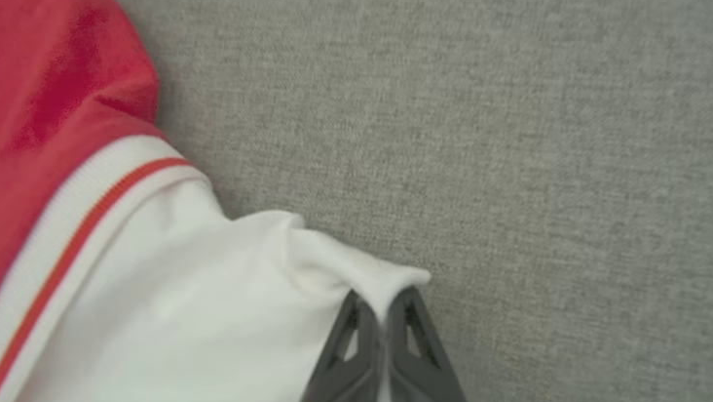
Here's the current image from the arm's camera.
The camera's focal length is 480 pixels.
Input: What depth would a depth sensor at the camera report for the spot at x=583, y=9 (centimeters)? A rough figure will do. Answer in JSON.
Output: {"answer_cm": 13}
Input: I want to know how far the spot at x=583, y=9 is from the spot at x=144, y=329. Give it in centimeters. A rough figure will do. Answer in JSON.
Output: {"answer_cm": 14}
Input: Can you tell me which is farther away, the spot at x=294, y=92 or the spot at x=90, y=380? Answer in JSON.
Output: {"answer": "spot at x=294, y=92"}
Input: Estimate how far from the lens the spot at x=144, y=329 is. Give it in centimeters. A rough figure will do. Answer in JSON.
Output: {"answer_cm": 12}
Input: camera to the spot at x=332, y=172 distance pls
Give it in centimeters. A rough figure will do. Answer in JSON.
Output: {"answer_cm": 14}
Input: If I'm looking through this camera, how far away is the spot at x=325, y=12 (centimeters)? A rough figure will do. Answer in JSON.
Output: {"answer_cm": 15}
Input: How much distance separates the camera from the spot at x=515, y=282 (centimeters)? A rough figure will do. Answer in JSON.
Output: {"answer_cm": 12}
